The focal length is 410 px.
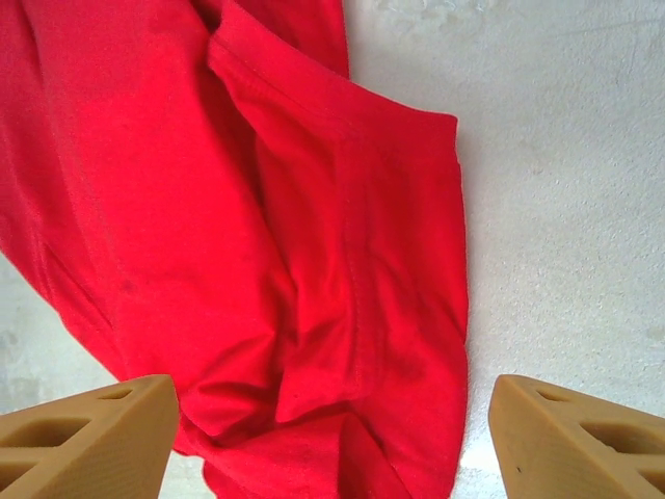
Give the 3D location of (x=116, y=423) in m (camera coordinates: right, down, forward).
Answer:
(-0.037, 0.031, 0.071)

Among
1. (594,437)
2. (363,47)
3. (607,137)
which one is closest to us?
(594,437)

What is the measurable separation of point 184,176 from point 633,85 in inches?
7.26

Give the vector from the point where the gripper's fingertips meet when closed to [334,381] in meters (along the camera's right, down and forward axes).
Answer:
(0.001, 0.023, 0.080)

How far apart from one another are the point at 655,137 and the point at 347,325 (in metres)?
0.133

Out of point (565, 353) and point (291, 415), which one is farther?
point (291, 415)

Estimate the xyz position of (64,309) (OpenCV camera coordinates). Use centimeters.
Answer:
(-17.7, 4.2, 27.2)

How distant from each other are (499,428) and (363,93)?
0.428ft

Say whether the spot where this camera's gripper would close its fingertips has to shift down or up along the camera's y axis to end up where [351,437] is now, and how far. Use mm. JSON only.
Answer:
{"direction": "down", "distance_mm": 50}

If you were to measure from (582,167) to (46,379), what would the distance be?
0.384m

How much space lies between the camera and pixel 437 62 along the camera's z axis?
178 millimetres

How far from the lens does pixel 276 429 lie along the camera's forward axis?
18.5 centimetres

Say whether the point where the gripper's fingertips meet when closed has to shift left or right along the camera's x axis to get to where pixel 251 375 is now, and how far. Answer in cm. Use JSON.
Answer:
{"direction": "left", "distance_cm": 3.7}

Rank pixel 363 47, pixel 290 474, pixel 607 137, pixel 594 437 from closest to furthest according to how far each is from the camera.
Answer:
pixel 594 437 < pixel 607 137 < pixel 290 474 < pixel 363 47

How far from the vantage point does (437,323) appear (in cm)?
17.3

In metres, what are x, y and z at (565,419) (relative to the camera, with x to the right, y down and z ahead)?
(0.041, 0.030, 0.070)

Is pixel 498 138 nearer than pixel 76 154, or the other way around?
pixel 498 138

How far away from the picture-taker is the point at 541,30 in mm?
160

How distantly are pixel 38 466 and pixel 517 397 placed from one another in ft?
0.272

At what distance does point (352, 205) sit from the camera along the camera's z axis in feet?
0.568

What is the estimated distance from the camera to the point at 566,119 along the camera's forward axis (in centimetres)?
15.6

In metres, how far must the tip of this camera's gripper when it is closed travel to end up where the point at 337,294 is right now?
0.084

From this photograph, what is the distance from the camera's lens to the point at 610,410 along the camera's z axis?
0.243ft

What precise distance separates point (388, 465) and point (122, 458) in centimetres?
14.0

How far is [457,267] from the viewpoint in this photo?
0.560 feet

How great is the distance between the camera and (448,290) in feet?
0.565
